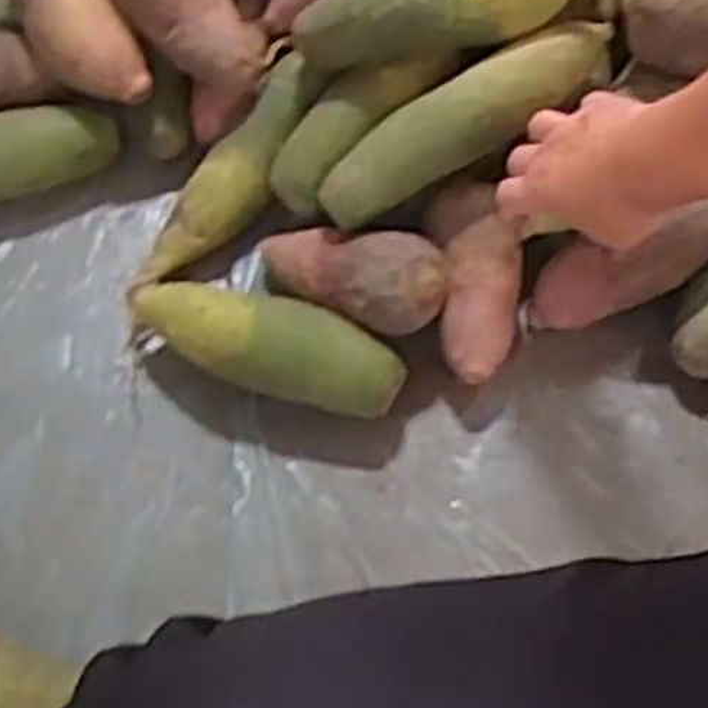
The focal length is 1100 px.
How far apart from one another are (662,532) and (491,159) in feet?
0.883

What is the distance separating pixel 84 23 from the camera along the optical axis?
753 mm

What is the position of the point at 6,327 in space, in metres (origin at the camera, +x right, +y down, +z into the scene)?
(-0.242, -0.018, 0.765)

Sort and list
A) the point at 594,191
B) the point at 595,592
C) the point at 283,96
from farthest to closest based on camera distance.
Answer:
the point at 283,96 → the point at 594,191 → the point at 595,592

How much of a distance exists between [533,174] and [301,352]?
182mm

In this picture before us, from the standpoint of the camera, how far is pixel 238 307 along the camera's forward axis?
2.302ft

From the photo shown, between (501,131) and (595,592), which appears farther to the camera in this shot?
(501,131)

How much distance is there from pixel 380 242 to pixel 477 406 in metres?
0.132

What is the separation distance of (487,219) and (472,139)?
5.3cm

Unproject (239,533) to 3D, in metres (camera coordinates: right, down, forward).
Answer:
(-0.073, 0.114, 0.699)

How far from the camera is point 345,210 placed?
0.721m

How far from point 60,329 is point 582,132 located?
379mm

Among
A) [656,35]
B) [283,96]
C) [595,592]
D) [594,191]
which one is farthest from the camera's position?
[283,96]

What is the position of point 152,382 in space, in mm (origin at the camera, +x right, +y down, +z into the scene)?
(-137, 20, 746)

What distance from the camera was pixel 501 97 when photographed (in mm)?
702

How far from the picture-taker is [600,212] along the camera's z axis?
58.6 centimetres

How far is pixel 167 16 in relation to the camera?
2.462 ft

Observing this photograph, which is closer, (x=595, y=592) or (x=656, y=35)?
(x=595, y=592)

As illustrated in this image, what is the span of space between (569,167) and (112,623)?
0.371m

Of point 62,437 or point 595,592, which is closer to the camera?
point 595,592

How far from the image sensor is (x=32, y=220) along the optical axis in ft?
2.632

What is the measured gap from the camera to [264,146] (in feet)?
2.536

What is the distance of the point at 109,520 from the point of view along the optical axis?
699 mm
